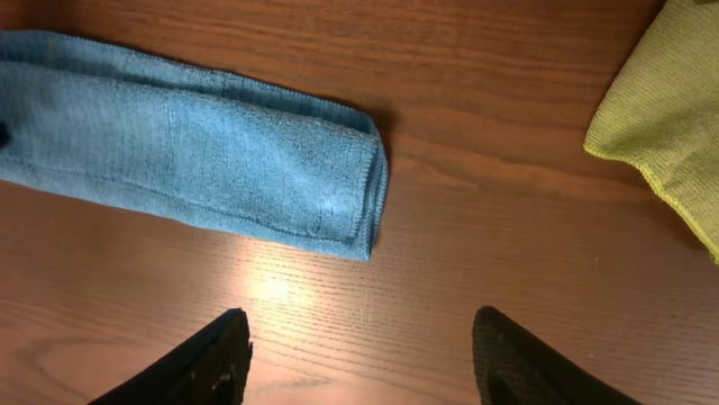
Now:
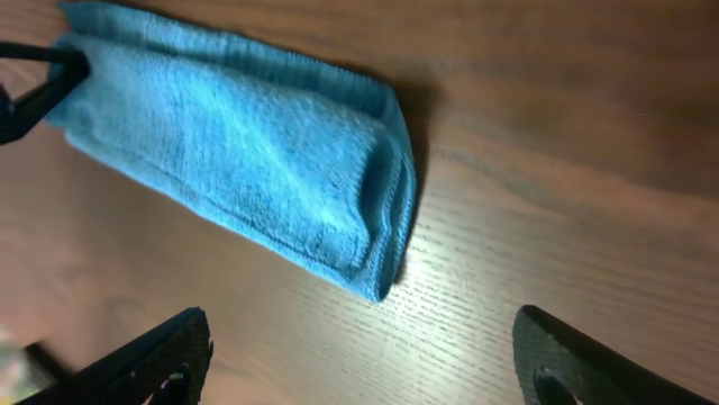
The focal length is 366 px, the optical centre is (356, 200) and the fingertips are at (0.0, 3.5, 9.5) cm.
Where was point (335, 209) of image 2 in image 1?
[343, 196]
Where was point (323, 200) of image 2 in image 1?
[333, 191]
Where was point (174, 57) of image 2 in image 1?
[172, 90]
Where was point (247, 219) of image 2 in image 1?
[252, 218]
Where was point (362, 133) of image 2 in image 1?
[368, 143]
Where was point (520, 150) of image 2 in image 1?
[448, 148]
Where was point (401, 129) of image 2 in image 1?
[378, 140]
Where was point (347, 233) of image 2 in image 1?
[345, 214]
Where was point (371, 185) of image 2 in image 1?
[370, 176]
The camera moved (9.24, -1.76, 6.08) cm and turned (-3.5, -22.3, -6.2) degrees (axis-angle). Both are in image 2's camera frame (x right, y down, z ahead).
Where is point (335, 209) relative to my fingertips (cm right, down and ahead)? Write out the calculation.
Same point in image 1: (343, 196)
Lens distortion: small
Without the rotation = (343, 196) rotated by (3.5, 22.3, 6.2) degrees = (493, 179)
Shift in x = 493 - 335 = 158 px
Pixels from centre = 493 - 356 = 137 px
Depth = (focal length · move right - pixels from centre · move ahead) / shift = (366 · 9.24 - 137 · 6.08) / 158 = (3381.84 - 832.96) / 158 = 2548.88 / 158 = 16.1 cm
Right of the camera = (x - centre x) · depth / focal length = (335 - 356) · 16.1 / 366 = -0.9 cm
Down from the camera = (y - centre y) · depth / focal length = (209 - 200) · 16.1 / 366 = 0.4 cm
From the fingertips = (right, down, depth) - fingertips = (-0.9, 0.4, 16.1) - (0.0, 3.5, 9.5) = (-0.9, -3.1, 6.6) cm
Between the fingers? no
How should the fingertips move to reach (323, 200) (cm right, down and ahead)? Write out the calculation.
Same point in image 1: (333, 191)
Lens distortion: small
Without the rotation = (333, 191) rotated by (3.5, 22.3, 6.2) degrees = (482, 173)
Shift in x = 482 - 323 = 159 px
Pixels from centre = 482 - 356 = 126 px
Depth = (focal length · move right - pixels from centre · move ahead) / shift = (366 · 9.24 - 126 · 6.08) / 159 = (3381.84 - 766.08) / 159 = 2615.76 / 159 = 16.5 cm
Right of the camera = (x - centre x) · depth / focal length = (323 - 356) · 16.5 / 366 = -1.5 cm
Down from the camera = (y - centre y) · depth / focal length = (200 - 200) · 16.5 / 366 = 0.0 cm
From the fingertips = (right, down, depth) - fingertips = (-1.5, 0.0, 16.5) - (0.0, 3.5, 9.5) = (-1.5, -3.5, 7.0) cm
Between the fingers? no
